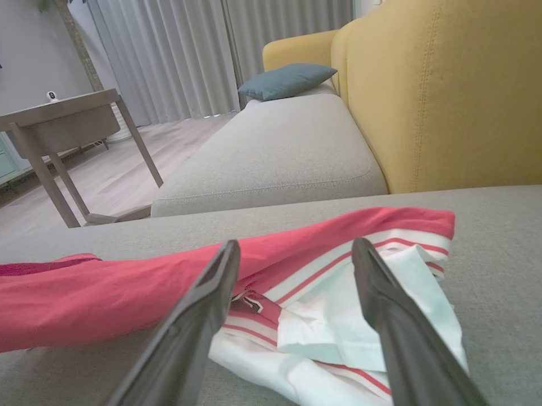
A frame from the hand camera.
1. What's the depth of the surface at (183, 72) in this frame (centimetres)?
370.2 cm
2. What's the depth of the surface at (453, 75) in this frame (centimetres)?
41.3 cm
3. What's the depth of the surface at (466, 270) in this frame (centimetres)?
23.8 cm
4. What's the depth of the surface at (388, 167) in this frame (centimetres)?
61.1 cm
5. What's the depth of the surface at (214, 120) in this frame (centimetres)?
353.2 cm
6. What's the depth of the surface at (378, 27) in this frame (centimetres)?
69.0 cm
